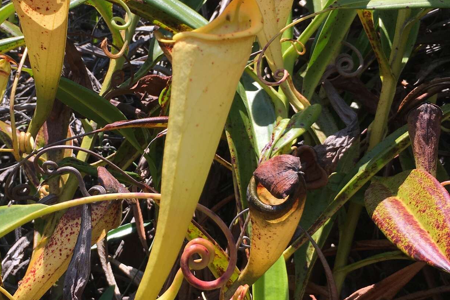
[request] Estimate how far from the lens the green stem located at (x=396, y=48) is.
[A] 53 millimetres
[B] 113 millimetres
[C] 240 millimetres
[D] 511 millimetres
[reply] D
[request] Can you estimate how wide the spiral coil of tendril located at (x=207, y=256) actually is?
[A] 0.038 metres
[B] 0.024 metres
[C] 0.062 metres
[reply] B
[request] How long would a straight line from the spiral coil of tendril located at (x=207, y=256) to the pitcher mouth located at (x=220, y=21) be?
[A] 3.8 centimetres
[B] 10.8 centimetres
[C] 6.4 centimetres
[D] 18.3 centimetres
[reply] B
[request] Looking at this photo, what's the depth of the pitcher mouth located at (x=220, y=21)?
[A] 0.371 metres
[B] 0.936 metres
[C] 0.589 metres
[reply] A
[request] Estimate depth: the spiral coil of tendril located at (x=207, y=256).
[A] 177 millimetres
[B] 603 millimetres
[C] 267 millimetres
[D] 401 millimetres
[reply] D
